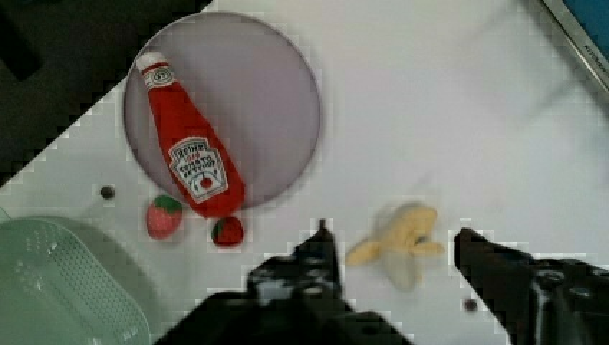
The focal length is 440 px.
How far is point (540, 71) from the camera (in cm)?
58.2
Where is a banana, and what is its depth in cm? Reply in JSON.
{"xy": [402, 240], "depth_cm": 56.9}
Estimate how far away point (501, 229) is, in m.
0.579
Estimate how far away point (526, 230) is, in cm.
58.0
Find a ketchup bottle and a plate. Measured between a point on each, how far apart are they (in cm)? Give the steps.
Ketchup bottle: at (190, 147), depth ≈ 50.1 cm
Plate: at (237, 94), depth ≈ 55.2 cm
Offset in the image plane ≈ 8.2 cm
Depth offset = 55.2 - 50.1 = 5.1 cm
Distance = sqrt(offset in the image plane^2 + depth offset^2) = sqrt(8.2^2 + 5.1^2) = 9.7 cm
